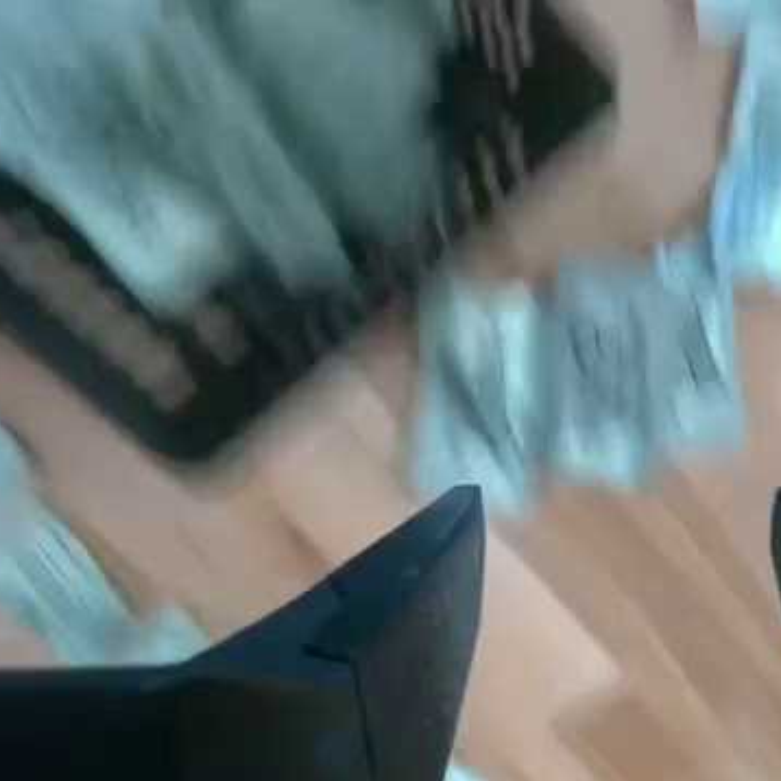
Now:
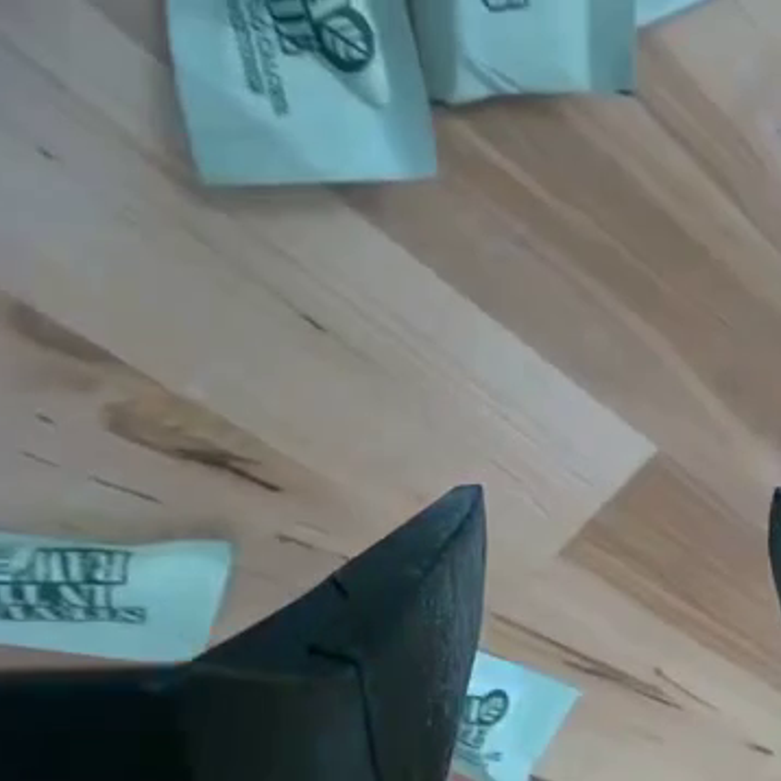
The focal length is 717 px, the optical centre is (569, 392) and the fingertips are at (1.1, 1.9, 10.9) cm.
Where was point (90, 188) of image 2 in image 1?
[352, 479]
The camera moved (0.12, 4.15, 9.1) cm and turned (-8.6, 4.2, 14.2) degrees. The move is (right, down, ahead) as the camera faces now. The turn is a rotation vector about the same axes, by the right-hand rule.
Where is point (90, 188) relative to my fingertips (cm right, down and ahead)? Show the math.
In image 1: (352, 479)
Lens distortion: small
With the camera's turn undone = (352, 479) rotated by (8.6, -4.2, -14.2) degrees = (312, 430)
Parallax in y = 430 − 188 = 242 px
Pixels from centre = 430 − 392 = 38 px
Depth = (focal length × move down − pixels from centre × move ahead) / parallax = (717 × 4.15 − 38 × 9.1) / 242 = (2975.55 − 345.8) / 242 = 2629.75 / 242 = 10.9 cm
Right of the camera ≈ -7.4 cm
Down from the camera ≈ -3.2 cm
Offset = (right, down, depth) − fingertips = (-7.4, -3.2, 10.9) − (1.1, 1.9, 10.9) = (-8.5, -5.1, 0.0) cm
Between the fingers? no
